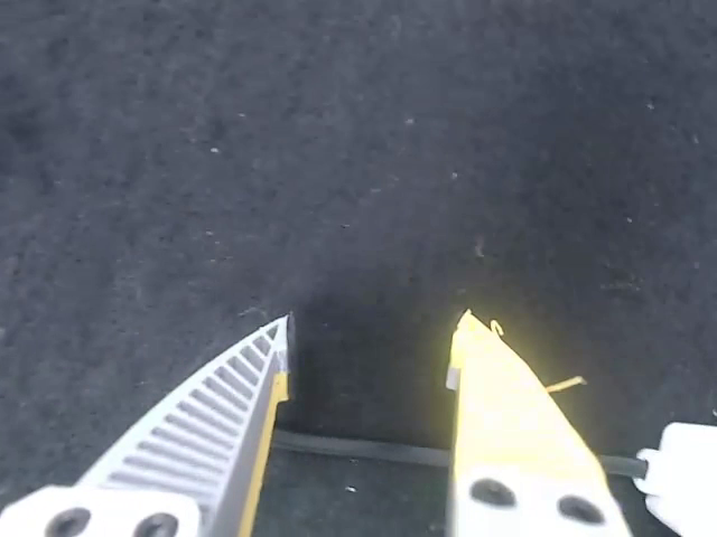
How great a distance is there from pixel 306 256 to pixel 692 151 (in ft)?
0.373

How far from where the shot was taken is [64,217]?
0.124 m

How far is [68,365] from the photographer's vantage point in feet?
0.410

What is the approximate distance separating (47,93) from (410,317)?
10.6cm

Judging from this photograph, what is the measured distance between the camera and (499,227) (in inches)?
5.43

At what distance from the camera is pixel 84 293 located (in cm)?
12.5

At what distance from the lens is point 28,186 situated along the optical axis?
123 millimetres

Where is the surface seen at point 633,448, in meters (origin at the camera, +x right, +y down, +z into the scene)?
(0.081, 0.053, 0.144)

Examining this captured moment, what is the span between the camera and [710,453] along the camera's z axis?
129mm

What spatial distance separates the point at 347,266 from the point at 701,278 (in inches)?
4.02

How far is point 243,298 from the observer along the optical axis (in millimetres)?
130

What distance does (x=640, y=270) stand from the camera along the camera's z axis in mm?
143

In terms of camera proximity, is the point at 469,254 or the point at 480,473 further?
the point at 469,254

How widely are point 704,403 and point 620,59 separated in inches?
3.96

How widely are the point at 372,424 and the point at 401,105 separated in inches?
3.32

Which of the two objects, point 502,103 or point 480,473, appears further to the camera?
point 502,103

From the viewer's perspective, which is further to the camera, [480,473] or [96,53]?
[96,53]

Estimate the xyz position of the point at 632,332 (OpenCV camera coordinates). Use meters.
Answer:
(0.080, 0.020, 0.143)

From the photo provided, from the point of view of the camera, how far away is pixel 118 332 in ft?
0.415

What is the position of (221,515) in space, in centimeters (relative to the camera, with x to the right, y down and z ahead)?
(-1.8, 3.6, 7.3)
